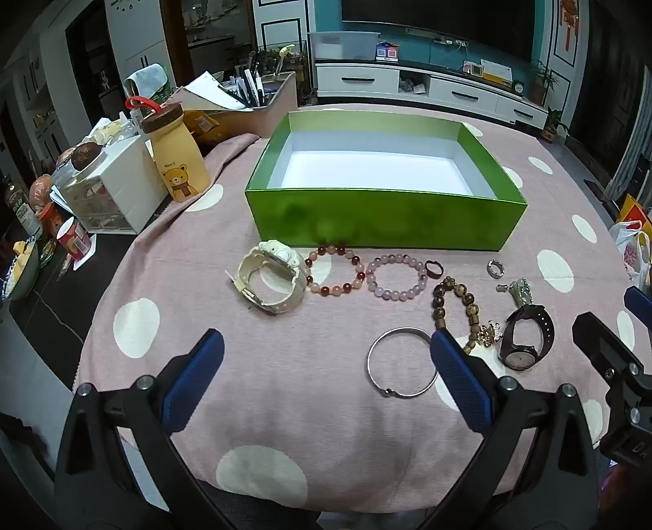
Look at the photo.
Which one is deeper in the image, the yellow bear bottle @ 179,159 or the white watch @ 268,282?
yellow bear bottle
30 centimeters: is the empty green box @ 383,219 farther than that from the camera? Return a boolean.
false
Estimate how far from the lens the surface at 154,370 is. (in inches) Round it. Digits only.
7
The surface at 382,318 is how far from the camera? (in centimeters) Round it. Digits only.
21
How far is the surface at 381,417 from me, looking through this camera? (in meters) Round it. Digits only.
0.16
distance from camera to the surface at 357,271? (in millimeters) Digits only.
241
